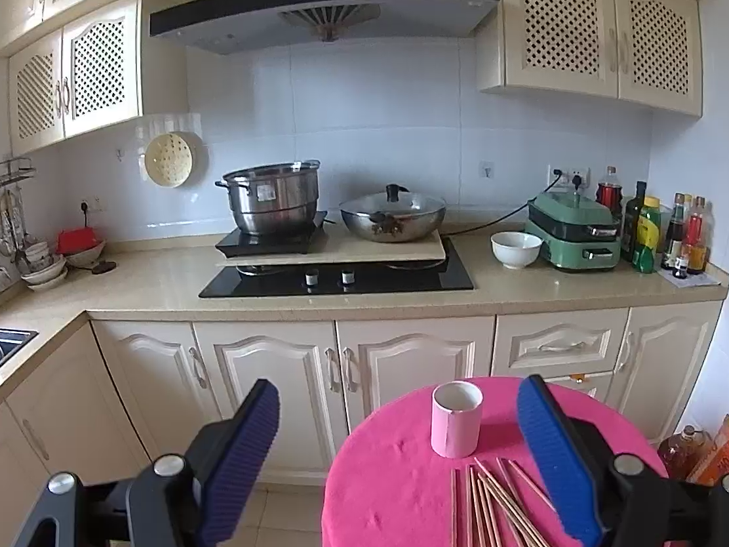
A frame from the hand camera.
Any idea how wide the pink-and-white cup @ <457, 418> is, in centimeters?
7.8 cm, roughly.
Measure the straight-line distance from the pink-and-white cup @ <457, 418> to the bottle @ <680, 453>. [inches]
Around 40.7 in.
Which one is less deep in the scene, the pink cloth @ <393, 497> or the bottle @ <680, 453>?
The pink cloth is nearer the lens.
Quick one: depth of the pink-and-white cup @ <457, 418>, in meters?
The pink-and-white cup @ <457, 418> sits about 0.588 m away.
